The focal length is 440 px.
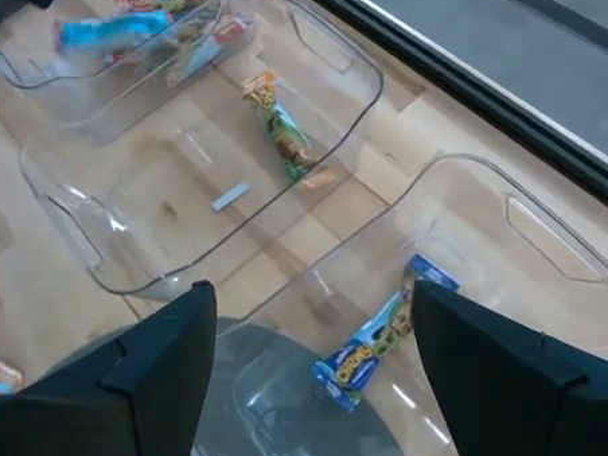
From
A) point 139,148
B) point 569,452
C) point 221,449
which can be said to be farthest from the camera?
point 139,148

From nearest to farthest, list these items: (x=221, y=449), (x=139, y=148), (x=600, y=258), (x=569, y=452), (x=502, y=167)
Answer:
(x=569, y=452)
(x=221, y=449)
(x=600, y=258)
(x=502, y=167)
(x=139, y=148)

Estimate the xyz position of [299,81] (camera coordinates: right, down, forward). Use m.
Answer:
(-0.005, -0.154, 0.461)

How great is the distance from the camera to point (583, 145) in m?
0.397

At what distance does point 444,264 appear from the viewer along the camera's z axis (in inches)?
14.93

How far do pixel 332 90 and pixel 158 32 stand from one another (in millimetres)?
200

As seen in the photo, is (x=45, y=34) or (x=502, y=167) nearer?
(x=502, y=167)

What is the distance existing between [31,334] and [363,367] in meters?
0.293

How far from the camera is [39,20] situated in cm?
52.6

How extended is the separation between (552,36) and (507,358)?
5.998 feet

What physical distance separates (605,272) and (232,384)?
0.319m

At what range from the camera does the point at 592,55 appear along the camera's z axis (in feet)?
4.966

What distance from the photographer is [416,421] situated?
33.4cm

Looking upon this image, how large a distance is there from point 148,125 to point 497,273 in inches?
14.37

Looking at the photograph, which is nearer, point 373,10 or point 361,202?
point 361,202

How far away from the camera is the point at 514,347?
7.5 cm

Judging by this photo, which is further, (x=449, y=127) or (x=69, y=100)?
(x=69, y=100)

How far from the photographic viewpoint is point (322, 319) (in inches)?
14.50

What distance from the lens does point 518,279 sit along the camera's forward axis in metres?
0.370

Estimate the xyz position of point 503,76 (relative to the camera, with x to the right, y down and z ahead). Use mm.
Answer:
(672, -513, 1507)

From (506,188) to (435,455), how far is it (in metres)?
0.232

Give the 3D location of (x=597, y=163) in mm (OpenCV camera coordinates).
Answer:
(253, -56, 388)

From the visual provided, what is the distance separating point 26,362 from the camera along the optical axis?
1.213 feet
